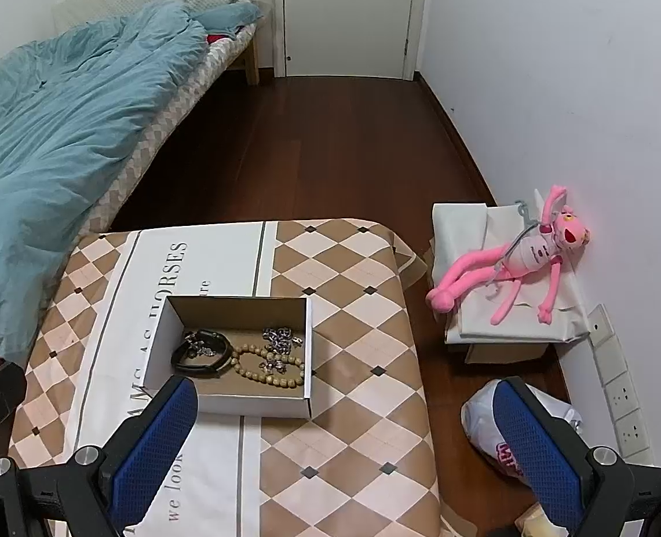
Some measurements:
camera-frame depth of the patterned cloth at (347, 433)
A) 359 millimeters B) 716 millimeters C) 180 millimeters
A)
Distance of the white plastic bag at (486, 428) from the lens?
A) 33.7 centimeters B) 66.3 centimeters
B)
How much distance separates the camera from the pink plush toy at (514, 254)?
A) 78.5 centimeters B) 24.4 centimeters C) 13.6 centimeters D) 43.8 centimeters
A)
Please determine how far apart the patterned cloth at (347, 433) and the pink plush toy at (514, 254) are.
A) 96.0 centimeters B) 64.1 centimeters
B)
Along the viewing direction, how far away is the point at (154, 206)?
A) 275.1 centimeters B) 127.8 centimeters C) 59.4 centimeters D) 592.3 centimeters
B)
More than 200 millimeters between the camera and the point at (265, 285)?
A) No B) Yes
B)
